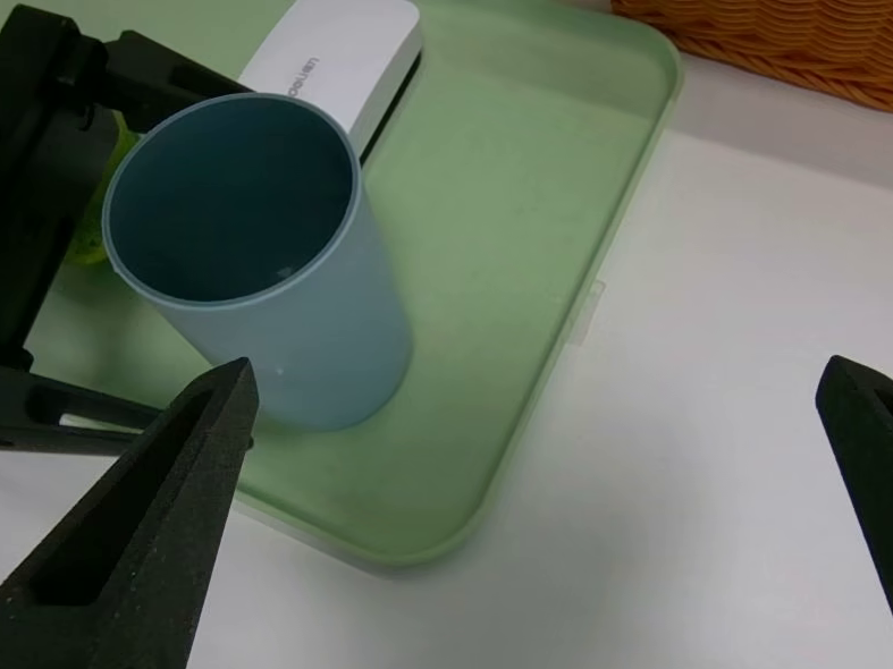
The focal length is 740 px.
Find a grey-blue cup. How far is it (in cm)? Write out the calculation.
Location: (241, 230)
Endpoints: (154, 128), (405, 370)
Size in the image = sqrt((405 - 154)^2 + (370 - 128)^2) = 349 px
Physical size: about 11.5 cm
Distance from the camera = focal length * physical size / size in the image = 740 * 11.5 / 349 = 24.4 cm
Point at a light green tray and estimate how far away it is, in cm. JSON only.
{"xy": [513, 149], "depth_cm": 32.9}
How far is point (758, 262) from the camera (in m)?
0.298
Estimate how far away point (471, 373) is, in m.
0.290
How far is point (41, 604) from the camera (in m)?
0.073
